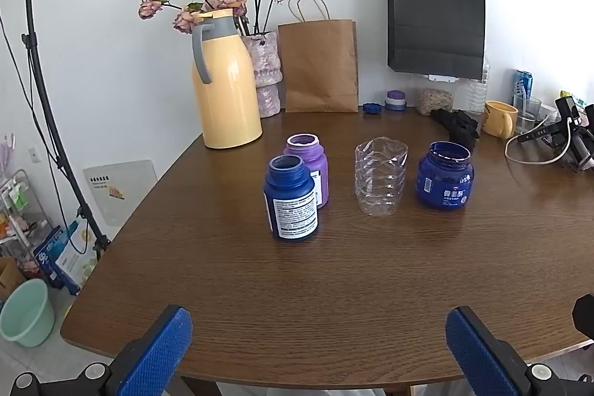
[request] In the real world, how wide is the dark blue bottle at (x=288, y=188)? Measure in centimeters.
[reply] 5.8 centimeters.
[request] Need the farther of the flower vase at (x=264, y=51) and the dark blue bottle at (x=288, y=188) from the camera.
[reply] The flower vase.
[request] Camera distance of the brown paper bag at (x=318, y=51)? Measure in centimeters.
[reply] 71.3 centimeters.
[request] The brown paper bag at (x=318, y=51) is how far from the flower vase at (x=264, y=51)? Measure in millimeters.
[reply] 145 millimeters.
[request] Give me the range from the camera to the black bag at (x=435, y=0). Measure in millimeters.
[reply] 558 millimeters.
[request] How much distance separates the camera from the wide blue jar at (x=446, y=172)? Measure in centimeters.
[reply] 38.5 centimeters.
